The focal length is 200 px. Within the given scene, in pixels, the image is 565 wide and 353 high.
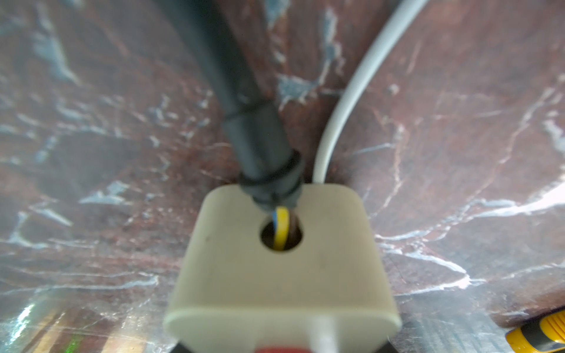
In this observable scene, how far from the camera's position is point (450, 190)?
0.207ft

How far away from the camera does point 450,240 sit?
0.08m

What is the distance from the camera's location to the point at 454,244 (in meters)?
0.08

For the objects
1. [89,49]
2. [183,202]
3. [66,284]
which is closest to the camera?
[89,49]

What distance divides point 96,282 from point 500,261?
0.19 m

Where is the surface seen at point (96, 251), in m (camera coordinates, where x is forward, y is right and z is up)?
(0.074, -0.069, -0.027)

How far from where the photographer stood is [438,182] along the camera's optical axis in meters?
0.06

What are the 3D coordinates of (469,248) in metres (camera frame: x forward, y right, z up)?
(0.086, 0.082, -0.030)

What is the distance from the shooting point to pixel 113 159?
0.165 feet

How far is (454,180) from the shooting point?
0.199 ft

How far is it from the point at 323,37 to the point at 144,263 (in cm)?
9.6

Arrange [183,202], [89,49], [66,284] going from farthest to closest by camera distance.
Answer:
1. [66,284]
2. [183,202]
3. [89,49]

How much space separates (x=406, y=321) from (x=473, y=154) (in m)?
0.14

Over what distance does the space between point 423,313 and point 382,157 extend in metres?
0.14

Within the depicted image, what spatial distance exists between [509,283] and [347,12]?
16.2 centimetres

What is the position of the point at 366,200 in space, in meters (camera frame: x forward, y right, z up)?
(0.064, 0.027, -0.008)

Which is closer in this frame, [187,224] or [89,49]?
[89,49]

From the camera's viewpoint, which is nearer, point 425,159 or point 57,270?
point 425,159

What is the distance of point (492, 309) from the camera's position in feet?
0.45

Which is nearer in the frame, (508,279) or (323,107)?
(323,107)

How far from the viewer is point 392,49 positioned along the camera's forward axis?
0.04 metres

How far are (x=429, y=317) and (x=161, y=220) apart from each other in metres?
0.18

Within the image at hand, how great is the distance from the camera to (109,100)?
42 mm
